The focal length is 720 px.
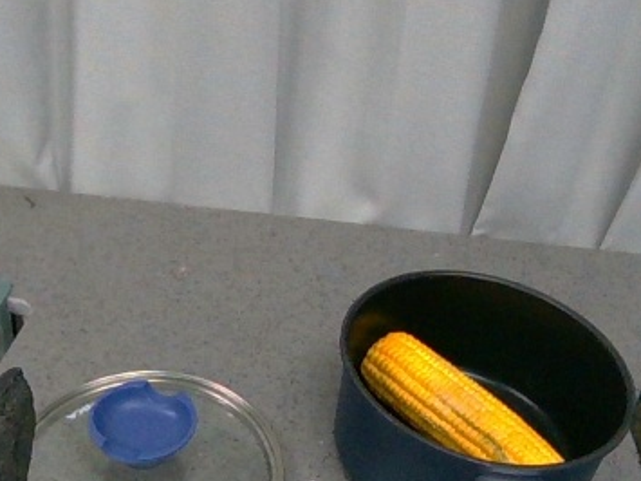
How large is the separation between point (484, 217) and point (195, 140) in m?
0.287

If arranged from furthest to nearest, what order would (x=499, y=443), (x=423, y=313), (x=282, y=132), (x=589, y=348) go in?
1. (x=282, y=132)
2. (x=423, y=313)
3. (x=589, y=348)
4. (x=499, y=443)

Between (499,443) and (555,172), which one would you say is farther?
(555,172)

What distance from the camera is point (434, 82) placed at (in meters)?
0.635

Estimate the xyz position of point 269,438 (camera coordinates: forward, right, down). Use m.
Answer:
(0.462, -0.033, 0.128)

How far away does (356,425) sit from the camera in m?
0.419

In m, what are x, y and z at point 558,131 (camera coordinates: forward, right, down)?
(0.653, 0.207, -0.095)

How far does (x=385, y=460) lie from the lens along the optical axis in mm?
401

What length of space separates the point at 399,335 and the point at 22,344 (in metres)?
0.279

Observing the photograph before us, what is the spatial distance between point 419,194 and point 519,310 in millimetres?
220

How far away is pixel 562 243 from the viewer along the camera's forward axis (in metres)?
0.731

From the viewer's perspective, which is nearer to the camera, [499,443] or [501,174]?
[499,443]

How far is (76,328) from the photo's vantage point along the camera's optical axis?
0.543 meters

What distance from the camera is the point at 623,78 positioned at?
0.646 m

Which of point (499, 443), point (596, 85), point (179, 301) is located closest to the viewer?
point (499, 443)

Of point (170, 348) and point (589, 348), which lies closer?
point (589, 348)

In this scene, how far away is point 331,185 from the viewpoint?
0.710m

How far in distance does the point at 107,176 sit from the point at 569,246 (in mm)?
460

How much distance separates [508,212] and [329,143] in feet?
0.602

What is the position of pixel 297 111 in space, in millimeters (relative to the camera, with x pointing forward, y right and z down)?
(678, -23, -120)

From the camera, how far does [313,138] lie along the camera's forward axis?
689 mm

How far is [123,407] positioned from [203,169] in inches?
13.09

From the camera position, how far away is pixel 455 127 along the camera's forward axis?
656 mm
